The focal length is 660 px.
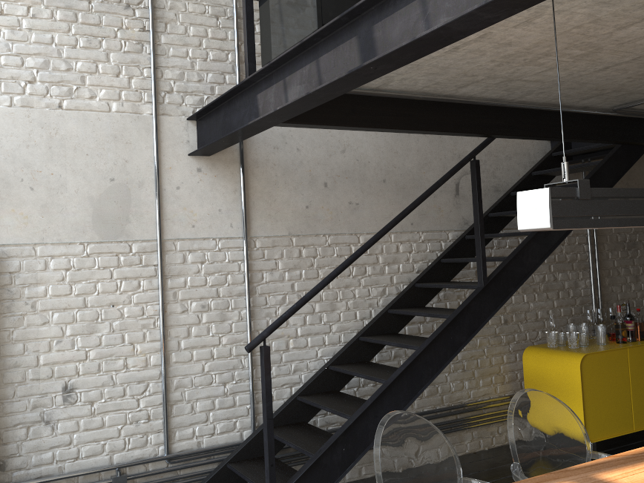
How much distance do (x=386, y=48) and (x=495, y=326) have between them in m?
3.52

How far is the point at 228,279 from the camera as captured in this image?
426 centimetres

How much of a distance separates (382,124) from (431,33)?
161cm

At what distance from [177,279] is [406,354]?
1.84m

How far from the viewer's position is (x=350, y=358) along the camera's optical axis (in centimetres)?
442

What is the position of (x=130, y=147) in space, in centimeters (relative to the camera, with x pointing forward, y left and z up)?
(398, 118, 58)

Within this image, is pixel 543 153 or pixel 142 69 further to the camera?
pixel 543 153

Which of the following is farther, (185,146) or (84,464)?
(185,146)

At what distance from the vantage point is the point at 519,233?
4.48 meters

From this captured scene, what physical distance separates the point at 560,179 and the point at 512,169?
0.57 m

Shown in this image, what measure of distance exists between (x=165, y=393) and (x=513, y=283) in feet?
7.45

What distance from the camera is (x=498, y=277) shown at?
4.17 m

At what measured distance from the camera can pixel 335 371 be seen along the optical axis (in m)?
4.37

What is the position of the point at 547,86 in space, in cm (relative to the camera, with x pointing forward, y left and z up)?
(375, -128, 88)

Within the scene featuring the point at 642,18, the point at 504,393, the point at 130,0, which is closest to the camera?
the point at 642,18

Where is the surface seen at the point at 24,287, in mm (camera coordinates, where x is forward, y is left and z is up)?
(3664, 1680, -260)

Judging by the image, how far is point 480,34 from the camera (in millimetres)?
2752

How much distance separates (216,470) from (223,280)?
3.78 feet

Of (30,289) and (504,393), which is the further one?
(504,393)

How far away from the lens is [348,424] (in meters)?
3.58

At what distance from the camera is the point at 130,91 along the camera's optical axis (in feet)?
13.1

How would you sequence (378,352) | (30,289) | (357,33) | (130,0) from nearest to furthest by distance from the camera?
(357,33), (30,289), (130,0), (378,352)

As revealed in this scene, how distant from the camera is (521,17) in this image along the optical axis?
2.57 meters
